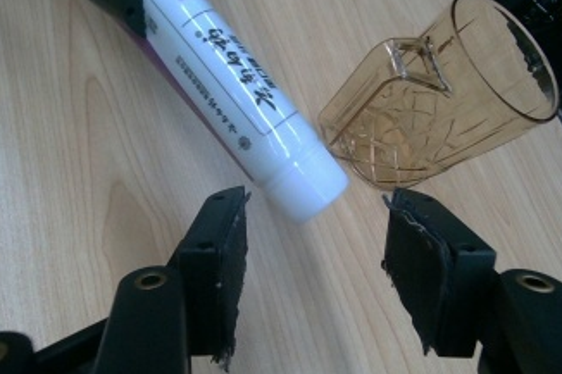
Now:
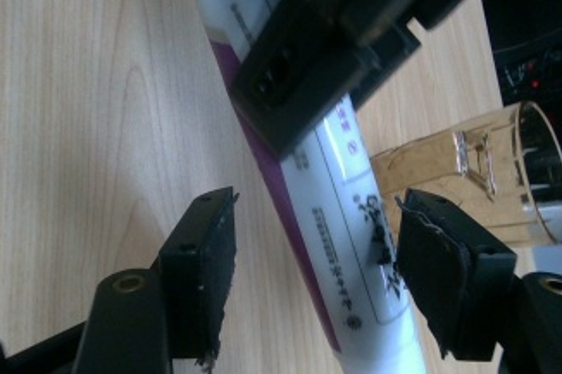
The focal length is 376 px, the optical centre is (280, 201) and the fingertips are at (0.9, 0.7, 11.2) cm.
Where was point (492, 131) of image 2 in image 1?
[434, 32]
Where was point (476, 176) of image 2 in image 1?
[420, 77]
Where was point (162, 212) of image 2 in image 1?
[141, 194]
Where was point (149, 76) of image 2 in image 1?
[105, 82]
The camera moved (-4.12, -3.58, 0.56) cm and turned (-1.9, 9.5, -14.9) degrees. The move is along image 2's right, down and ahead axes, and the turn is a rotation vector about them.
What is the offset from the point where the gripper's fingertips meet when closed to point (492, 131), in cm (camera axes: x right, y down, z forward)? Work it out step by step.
In image 1: (434, 32)
Lens distortion: small
Corrected for the turn = (434, 32) rotated by (1.9, -9.5, 14.9) degrees = (405, 63)
Parallax in x = 405 - 492 = -87 px
Pixels from centre = 405 - 280 = 125 px
Depth = (focal length * move right - pixels from centre * move ahead) / parallax = (376 * (-4.12) - 125 * 0.56) / (-87) = (-1549.12 - 70) / (-87) = -1619.12 / (-87) = 18.6 cm
Right of the camera = (x - centre x) * depth / focal length = (492 - 280) * 18.6 / 376 = 10.5 cm
Down from the camera = (y - centre y) * depth / focal length = (131 - 201) * 18.6 / 376 = -3.5 cm
Offset = (right, down, depth) - fingertips = (10.5, -3.5, 18.6) - (0.9, 0.7, 11.2) = (9.6, -4.2, 7.4) cm
Would closing now pinch that exact spot? no
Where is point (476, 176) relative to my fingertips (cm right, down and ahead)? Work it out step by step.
In image 1: (420, 77)
Lens distortion: small
Corrected for the turn = (420, 77) rotated by (1.9, -9.5, 14.9) degrees = (381, 101)
Parallax in x = 381 - 476 = -95 px
Pixels from centre = 381 - 280 = 101 px
Depth = (focal length * move right - pixels from centre * move ahead) / parallax = (376 * (-4.12) - 101 * 0.56) / (-95) = (-1549.12 - 56.56) / (-95) = -1605.68 / (-95) = 16.9 cm
Right of the camera = (x - centre x) * depth / focal length = (476 - 280) * 16.9 / 376 = 8.8 cm
Down from the camera = (y - centre y) * depth / focal length = (176 - 201) * 16.9 / 376 = -1.1 cm
Offset = (right, down, depth) - fingertips = (8.8, -1.1, 16.9) - (0.9, 0.7, 11.2) = (7.9, -1.8, 5.7) cm
Would closing now pinch that exact spot? no
